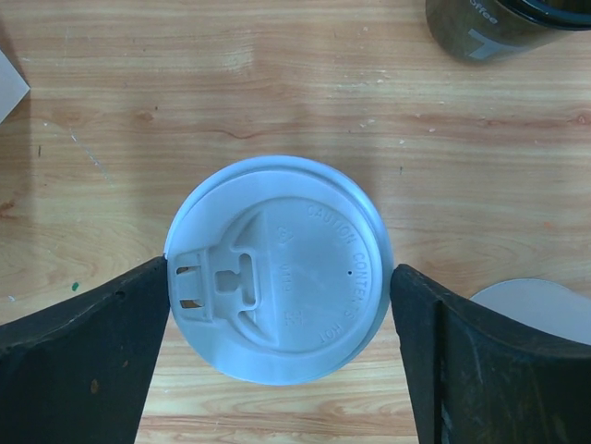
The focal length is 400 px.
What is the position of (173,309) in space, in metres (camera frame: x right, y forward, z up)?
(-0.044, 0.143, -0.031)

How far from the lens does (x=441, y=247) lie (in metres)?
0.243

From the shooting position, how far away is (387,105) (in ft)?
0.775

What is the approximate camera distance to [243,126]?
240mm

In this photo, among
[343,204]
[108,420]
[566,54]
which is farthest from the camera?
[566,54]

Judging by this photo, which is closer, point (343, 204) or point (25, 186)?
point (343, 204)

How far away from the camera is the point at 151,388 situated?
0.258 metres

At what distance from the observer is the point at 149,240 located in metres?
0.249

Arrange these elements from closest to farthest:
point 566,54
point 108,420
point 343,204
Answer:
point 108,420 → point 343,204 → point 566,54

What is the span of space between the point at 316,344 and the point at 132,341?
0.207 ft

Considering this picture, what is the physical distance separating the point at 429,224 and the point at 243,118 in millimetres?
130

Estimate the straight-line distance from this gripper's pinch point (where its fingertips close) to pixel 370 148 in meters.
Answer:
0.120

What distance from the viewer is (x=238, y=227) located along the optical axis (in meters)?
0.144

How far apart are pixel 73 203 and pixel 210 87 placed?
0.370 ft

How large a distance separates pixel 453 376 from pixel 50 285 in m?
0.255

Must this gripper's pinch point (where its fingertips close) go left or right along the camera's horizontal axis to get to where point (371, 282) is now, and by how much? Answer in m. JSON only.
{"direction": "right", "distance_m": 0.033}

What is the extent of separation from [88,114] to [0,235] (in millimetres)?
97

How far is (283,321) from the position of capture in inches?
5.69

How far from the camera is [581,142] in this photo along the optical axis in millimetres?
234

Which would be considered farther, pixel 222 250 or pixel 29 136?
pixel 29 136

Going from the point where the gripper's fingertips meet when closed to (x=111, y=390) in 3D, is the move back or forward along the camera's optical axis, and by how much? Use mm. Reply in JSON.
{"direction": "back", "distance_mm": 48}

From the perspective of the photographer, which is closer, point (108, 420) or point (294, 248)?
point (108, 420)

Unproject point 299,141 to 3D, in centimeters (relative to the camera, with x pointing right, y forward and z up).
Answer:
(0.3, 24.0, 4.8)

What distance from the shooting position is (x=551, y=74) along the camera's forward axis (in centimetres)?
23.1

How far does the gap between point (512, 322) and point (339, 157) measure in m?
0.167

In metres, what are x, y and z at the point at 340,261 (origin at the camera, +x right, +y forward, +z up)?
(0.016, 0.143, -0.014)

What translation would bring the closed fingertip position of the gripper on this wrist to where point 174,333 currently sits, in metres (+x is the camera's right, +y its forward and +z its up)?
(-0.072, 0.106, -0.055)
